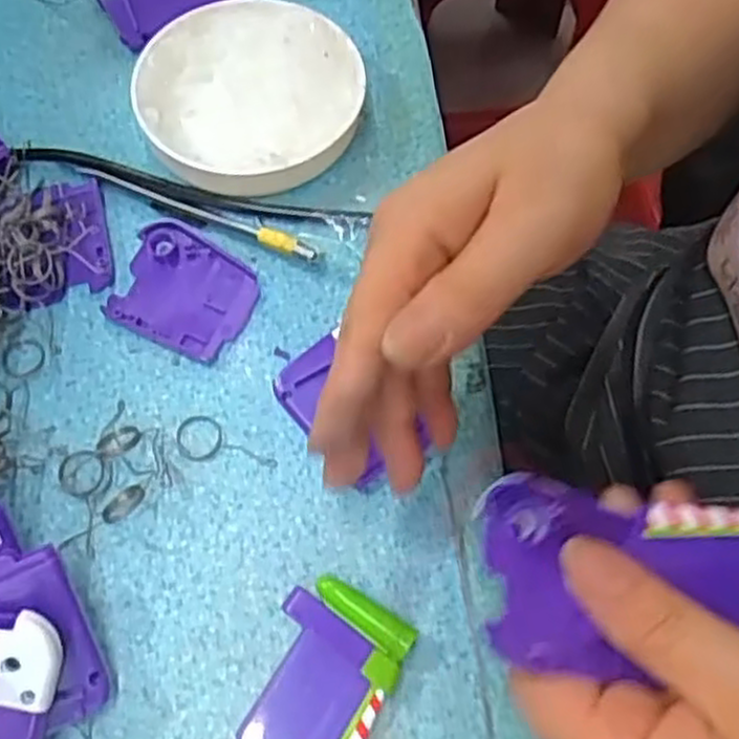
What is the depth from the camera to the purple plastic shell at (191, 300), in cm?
35.1
